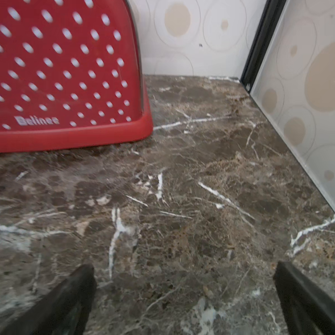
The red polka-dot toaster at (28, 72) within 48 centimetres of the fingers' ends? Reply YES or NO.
YES
